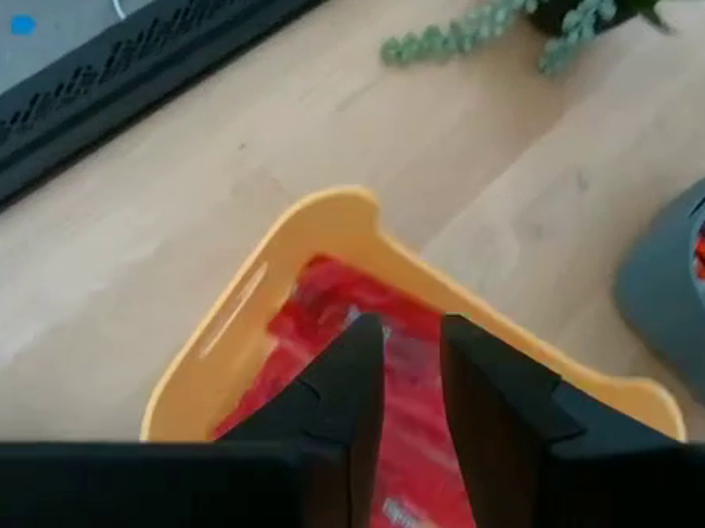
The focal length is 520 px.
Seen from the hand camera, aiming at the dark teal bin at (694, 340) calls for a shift down.
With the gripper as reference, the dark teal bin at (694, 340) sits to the right.
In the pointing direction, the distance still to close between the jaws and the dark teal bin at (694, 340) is 14.5cm.
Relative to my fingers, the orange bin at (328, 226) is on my left.
